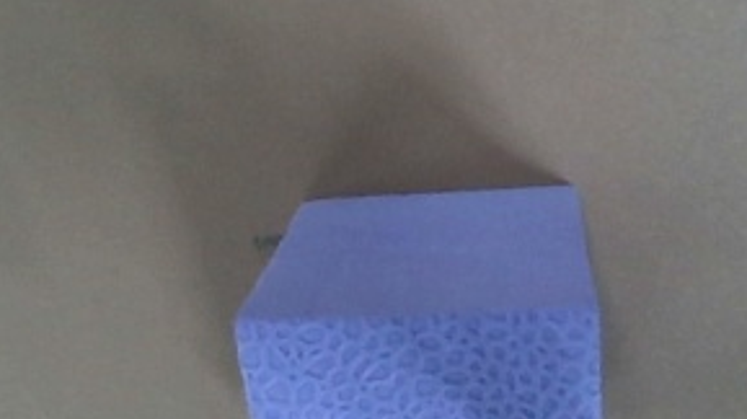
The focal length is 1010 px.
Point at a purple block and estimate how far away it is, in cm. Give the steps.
Pixel: (417, 332)
Opposite edges: (248, 404), (597, 393)
Apparent span = √((597 - 248)² + (404 - 393)²) = 349 px
Actual span ≈ 5.8 cm
Depth = focal length · actual span / apparent span = 1010 · 5.8 / 349 = 16.8 cm
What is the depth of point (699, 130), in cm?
20.9
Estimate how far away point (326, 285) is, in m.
0.174
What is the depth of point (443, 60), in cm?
20.8
